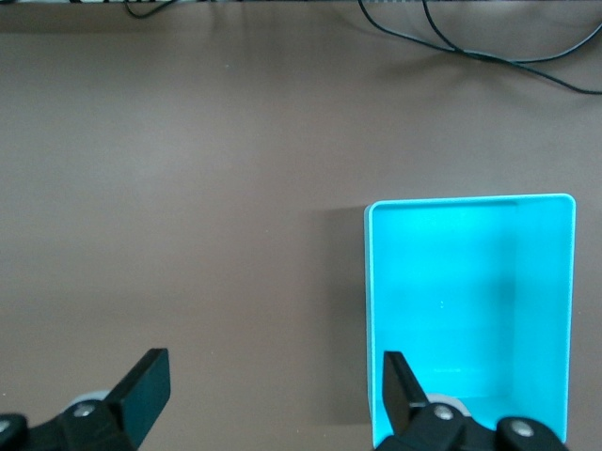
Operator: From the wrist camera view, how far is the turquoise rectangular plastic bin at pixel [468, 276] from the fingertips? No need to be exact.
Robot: 446 millimetres
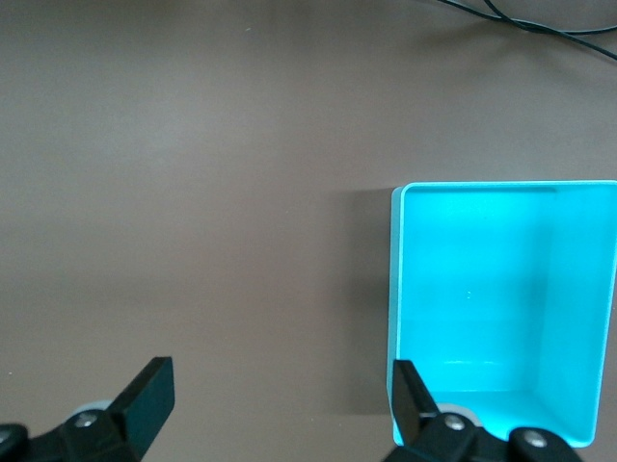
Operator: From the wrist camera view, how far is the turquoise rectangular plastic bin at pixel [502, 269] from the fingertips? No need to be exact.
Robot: 445 millimetres
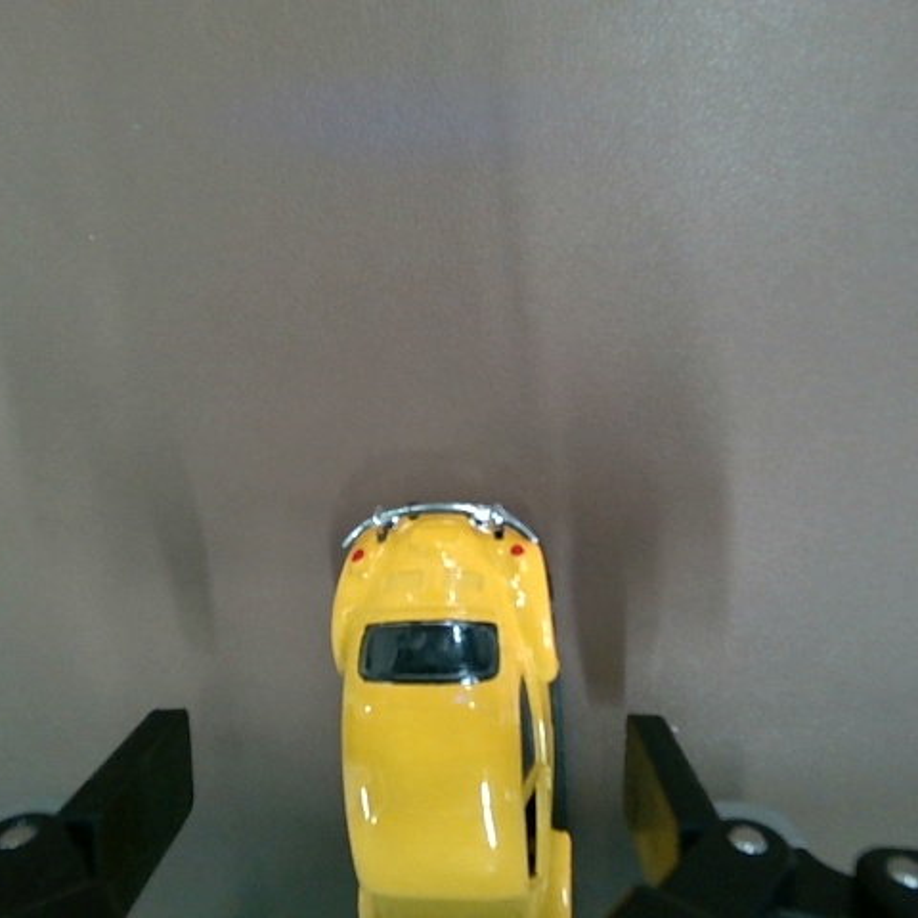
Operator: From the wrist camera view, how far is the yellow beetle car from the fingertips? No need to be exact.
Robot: 42 millimetres
